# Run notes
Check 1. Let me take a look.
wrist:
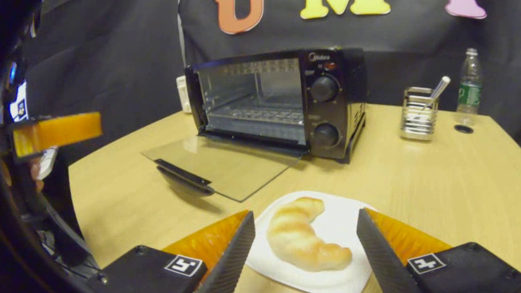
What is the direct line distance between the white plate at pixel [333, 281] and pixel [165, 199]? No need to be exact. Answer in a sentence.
The vector from the white plate at pixel [333, 281] to pixel [165, 199] has a length of 26cm.
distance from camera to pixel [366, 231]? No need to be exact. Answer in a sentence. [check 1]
The camera sees pixel [366, 231] at a depth of 11cm.
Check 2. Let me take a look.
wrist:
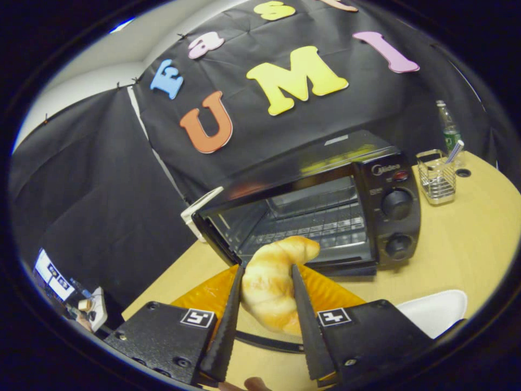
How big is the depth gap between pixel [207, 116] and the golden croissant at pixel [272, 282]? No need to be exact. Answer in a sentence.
Seen from the camera, pixel [207, 116] lies further off than the golden croissant at pixel [272, 282] by about 63cm.
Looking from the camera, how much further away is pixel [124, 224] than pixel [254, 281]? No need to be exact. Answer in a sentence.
The camera's distance to pixel [124, 224] is greater than its distance to pixel [254, 281] by 61cm.
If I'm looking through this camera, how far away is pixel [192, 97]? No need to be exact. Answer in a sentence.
Pixel [192, 97] appears at a camera distance of 73cm.
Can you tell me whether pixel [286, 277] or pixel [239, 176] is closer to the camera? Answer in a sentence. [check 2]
Looking at pixel [286, 277] and pixel [239, 176], what sits nearer the lens is pixel [286, 277].
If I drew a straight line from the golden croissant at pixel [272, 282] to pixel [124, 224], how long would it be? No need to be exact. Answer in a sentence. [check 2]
Taking depth into account, the golden croissant at pixel [272, 282] and pixel [124, 224] are 98cm apart.
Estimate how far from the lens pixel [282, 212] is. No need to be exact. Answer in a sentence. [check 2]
The estimated depth of pixel [282, 212] from the camera is 44cm.
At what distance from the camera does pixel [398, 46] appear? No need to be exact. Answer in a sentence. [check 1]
The distance from the camera to pixel [398, 46] is 48cm.
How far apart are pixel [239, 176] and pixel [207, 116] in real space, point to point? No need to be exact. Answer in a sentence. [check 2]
distance from pixel [239, 176] to pixel [207, 116] is roughly 37cm
